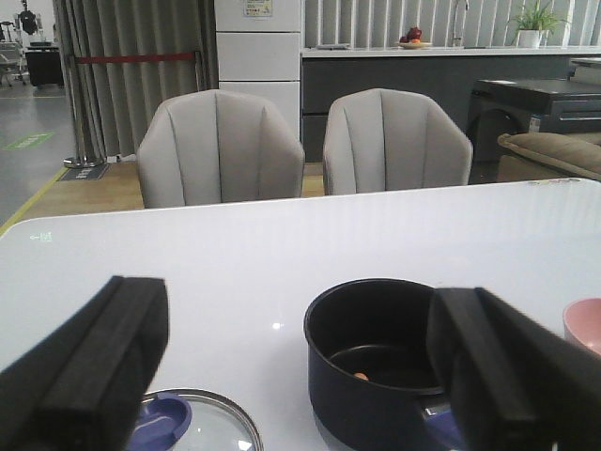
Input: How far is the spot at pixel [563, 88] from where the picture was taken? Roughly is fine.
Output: 205 centimetres or so.
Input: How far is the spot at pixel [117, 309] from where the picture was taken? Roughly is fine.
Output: 9 centimetres or so.
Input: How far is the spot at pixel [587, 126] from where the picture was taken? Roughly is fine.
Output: 197 centimetres or so.
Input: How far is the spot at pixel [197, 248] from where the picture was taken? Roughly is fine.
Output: 77 centimetres or so.
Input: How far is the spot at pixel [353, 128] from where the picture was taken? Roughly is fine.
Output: 143 centimetres or so.
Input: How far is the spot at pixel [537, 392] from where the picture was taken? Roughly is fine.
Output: 8 centimetres or so.
